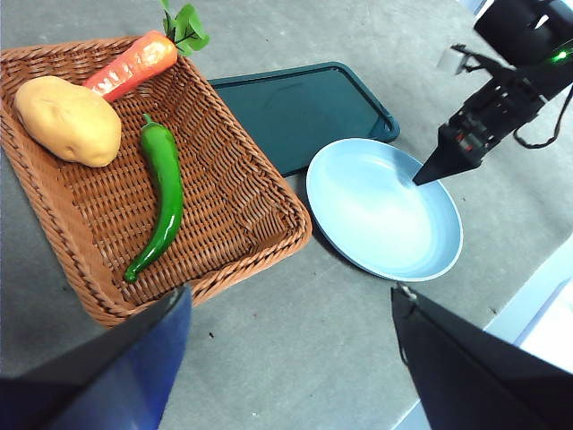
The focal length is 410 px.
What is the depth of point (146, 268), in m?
0.354
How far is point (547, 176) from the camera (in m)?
0.659
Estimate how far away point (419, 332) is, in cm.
10.9
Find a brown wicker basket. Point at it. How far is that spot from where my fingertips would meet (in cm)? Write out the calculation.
Where the fingertips would meet: at (293, 297), depth ≈ 13.3 cm
Brown wicker basket: at (243, 216), depth ≈ 41.0 cm
Ahead = object depth − fingertip depth = 41.0 − 13.3 = 27.7 cm
Right of the fingertips ≈ -5.1 cm
Down from the fingertips ≈ -2.6 cm
Straight-line distance = √(ahead² + right² + down²) = √(27.7² + (-5.1)² + (-2.6)²) = 28.3 cm
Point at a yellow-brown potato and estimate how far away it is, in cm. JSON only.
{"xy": [67, 121], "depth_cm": 34.2}
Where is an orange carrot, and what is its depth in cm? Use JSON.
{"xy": [135, 65], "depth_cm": 40.9}
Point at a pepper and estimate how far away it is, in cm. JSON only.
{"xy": [162, 192], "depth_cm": 37.4}
